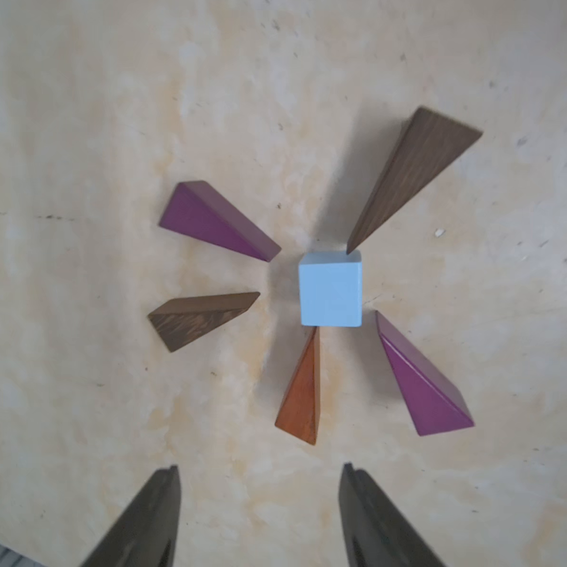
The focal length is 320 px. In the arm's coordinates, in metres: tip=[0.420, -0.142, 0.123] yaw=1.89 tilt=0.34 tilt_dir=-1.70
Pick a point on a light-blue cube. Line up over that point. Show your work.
Light-blue cube: at (331, 289)
Where the gripper would land: (301, 342)
Error right in the picture ≈ 0.014 m
Error up in the picture ≈ 0.034 m
Picture right, in the arm's axes = (cos(yaw), sin(yaw)) = (cos(1.89), sin(1.89)) = (-0.314, 0.949)
Picture up, in the arm's axes = (-sin(yaw), cos(yaw)) = (-0.949, -0.314)
Move = error right × picture right + error up × picture up = 0.014 × (-0.314, 0.949) + 0.034 × (-0.949, -0.314) = (-0.037, 0.003) m
Goal = tip + move = (0.420, -0.142) + (-0.037, 0.003) = (0.383, -0.139) m
Length of the move = √((-0.037)² + 0.003²) = 0.037 m
Lined up already (within 0.02 m)? 0.037 ≥ 0.02, so no
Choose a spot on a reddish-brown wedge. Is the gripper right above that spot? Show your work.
Reddish-brown wedge: at (303, 391)
Where the gripper would land: (301, 342)
Error right in the picture ≈ 0.004 m
Error up in the picture ≈ -0.023 m
Picture right, in the arm's axes = (cos(yaw), sin(yaw)) = (cos(1.89), sin(1.89)) = (-0.314, 0.949)
Picture up, in the arm's axes = (-sin(yaw), cos(yaw)) = (-0.949, -0.314)
Move = error right × picture right + error up × picture up = 0.004 × (-0.314, 0.949) + (-0.023) × (-0.949, -0.314) = (0.021, 0.011) m
Goal = tip + move = (0.420, -0.142) + (0.021, 0.011) = (0.441, -0.131) m
Length of the move = √(0.021² + 0.011²) = 0.024 m
Lined up (within 0.02 m)? 0.024 ≥ 0.02, so no
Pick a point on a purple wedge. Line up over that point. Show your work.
Purple wedge: at (427, 382)
Where the gripper would land: (301, 342)
Error right in the picture ≈ 0.062 m
Error up in the picture ≈ -0.007 m
Picture right, in the arm's axes = (cos(yaw), sin(yaw)) = (cos(1.89), sin(1.89)) = (-0.314, 0.949)
Picture up, in the arm's axes = (-sin(yaw), cos(yaw)) = (-0.949, -0.314)
Move = error right × picture right + error up × picture up = 0.062 × (-0.314, 0.949) + (-0.007) × (-0.949, -0.314) = (-0.013, 0.061) m
Goal = tip + move = (0.420, -0.142) + (-0.013, 0.061) = (0.407, -0.081) m
Length of the move = √((-0.013)² + 0.061²) = 0.062 m
Lined up already (within 0.02 m)? 0.062 ≥ 0.02, so no
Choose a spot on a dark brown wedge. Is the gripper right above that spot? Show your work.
Dark brown wedge: at (411, 173)
Where the gripper would land: (301, 342)
Error right in the picture ≈ 0.043 m
Error up in the picture ≈ 0.082 m
Picture right, in the arm's axes = (cos(yaw), sin(yaw)) = (cos(1.89), sin(1.89)) = (-0.314, 0.949)
Picture up, in the arm's axes = (-sin(yaw), cos(yaw)) = (-0.949, -0.314)
Move = error right × picture right + error up × picture up = 0.043 × (-0.314, 0.949) + 0.082 × (-0.949, -0.314) = (-0.091, 0.015) m
Goal = tip + move = (0.420, -0.142) + (-0.091, 0.015) = (0.329, -0.127) m
Length of the move = √((-0.091)² + 0.015²) = 0.092 m
Lined up (within 0.02 m)? 0.092 ≥ 0.02, so no
